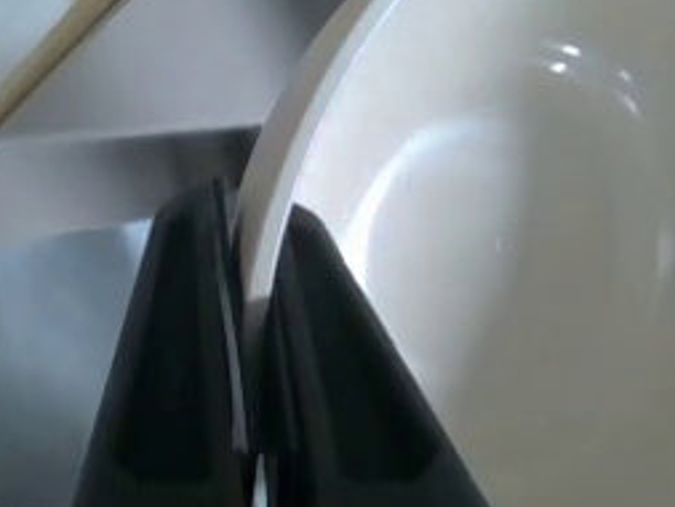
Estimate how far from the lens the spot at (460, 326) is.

0.163 meters

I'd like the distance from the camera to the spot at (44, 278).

0.901 meters

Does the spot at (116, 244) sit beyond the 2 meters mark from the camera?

no

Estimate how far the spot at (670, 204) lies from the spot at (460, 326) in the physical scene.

0.044 meters

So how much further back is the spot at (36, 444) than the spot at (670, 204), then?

0.702 meters

